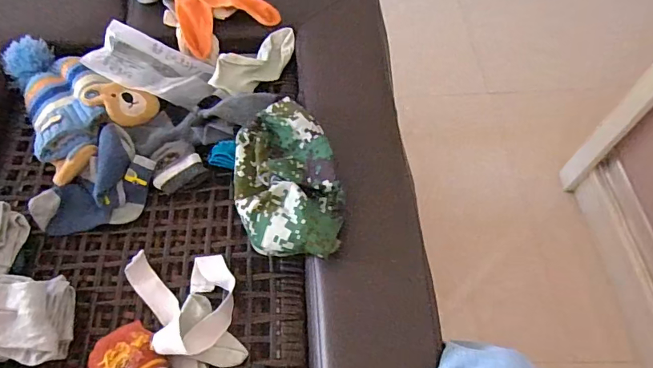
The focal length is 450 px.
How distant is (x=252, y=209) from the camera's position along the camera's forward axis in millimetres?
551

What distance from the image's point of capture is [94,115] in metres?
0.645

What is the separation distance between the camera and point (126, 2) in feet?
2.557

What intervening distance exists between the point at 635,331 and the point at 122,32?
46.52 inches

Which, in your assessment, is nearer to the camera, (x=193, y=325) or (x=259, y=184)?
(x=193, y=325)

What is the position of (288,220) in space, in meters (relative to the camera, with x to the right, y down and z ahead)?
(-0.047, 0.043, 0.528)

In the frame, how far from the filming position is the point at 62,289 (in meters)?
0.527

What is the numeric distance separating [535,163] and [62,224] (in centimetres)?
119.6

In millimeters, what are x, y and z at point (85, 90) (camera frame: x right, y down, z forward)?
(-375, -145, 663)

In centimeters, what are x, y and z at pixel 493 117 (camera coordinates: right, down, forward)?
(49.8, -19.9, 142.0)

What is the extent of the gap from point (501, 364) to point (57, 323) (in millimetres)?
501

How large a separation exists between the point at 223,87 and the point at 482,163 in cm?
93.0

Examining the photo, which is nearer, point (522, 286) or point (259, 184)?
point (259, 184)

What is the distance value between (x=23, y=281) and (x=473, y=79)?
4.436ft

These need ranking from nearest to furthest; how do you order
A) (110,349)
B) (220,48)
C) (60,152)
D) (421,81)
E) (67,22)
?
1. (110,349)
2. (60,152)
3. (220,48)
4. (67,22)
5. (421,81)

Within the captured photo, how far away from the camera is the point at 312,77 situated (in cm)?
70.0

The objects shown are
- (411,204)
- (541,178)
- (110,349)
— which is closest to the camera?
(110,349)

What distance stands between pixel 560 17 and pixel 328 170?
1314 mm

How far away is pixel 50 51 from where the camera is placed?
2.346ft

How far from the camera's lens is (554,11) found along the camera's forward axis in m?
1.540

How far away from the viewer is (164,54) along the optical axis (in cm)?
71.6

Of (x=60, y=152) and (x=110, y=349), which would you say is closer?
(x=110, y=349)

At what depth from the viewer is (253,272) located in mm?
582
